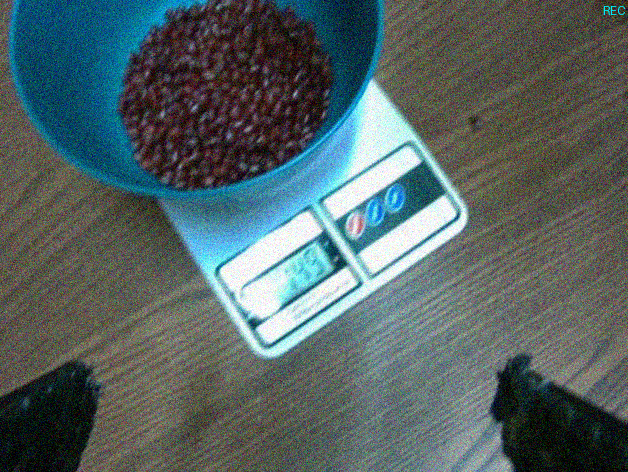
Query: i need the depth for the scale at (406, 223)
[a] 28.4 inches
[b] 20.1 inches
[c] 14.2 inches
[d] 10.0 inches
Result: [d] 10.0 inches
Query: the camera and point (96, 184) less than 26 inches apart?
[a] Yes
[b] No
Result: [a] Yes
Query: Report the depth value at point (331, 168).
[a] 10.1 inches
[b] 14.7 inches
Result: [a] 10.1 inches
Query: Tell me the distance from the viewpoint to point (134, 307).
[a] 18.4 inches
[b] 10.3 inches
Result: [b] 10.3 inches
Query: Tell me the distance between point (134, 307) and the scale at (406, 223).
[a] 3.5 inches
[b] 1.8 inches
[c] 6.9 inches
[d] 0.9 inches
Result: [c] 6.9 inches
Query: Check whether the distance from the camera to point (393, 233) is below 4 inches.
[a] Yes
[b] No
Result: [b] No
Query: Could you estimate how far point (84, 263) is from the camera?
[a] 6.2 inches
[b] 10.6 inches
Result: [b] 10.6 inches
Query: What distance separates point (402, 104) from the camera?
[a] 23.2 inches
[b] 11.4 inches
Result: [b] 11.4 inches
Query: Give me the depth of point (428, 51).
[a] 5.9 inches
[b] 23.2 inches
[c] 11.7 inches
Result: [c] 11.7 inches
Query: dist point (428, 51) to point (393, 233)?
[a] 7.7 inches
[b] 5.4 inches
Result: [b] 5.4 inches
